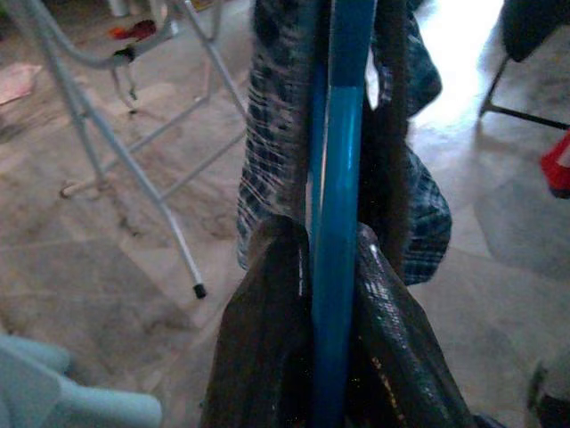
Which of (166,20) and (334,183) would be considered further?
(166,20)

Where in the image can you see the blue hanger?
(338,224)

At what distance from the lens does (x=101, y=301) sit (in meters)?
0.87

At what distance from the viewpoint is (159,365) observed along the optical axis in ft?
2.55

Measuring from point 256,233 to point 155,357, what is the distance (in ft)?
2.68

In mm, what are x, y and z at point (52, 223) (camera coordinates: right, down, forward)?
(-680, 24, 1027)

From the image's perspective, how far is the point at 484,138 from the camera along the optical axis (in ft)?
3.61

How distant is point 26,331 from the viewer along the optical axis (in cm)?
84.2

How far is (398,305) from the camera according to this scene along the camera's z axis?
6.2cm

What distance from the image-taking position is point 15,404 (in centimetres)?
46.3

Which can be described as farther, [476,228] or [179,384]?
[476,228]

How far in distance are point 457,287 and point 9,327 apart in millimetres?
1062

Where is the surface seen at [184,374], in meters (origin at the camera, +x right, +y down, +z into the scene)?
(-0.220, 0.339, 0.760)

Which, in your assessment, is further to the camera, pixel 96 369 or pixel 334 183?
pixel 96 369

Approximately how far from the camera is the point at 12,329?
0.85 metres

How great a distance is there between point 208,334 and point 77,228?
1.708ft

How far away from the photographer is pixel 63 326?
84.1cm

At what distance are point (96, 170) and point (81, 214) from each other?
21.3cm
